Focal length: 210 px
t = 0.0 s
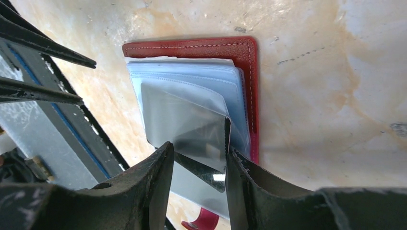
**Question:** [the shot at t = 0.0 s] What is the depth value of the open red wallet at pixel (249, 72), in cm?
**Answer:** 11.4

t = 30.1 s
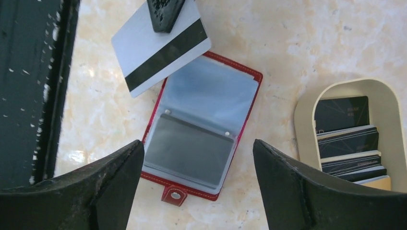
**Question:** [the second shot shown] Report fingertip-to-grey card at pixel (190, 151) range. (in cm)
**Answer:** 7.8

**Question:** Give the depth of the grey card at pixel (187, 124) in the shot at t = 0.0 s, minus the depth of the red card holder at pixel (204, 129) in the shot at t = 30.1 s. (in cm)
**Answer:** -8.8

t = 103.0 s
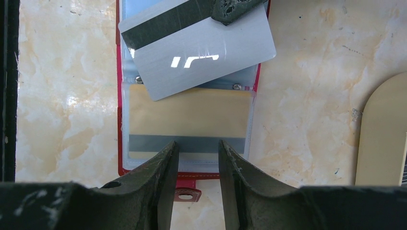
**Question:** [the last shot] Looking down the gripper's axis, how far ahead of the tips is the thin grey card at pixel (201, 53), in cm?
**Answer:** 3.3

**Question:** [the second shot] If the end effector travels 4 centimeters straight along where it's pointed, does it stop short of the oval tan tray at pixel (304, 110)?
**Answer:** Yep.

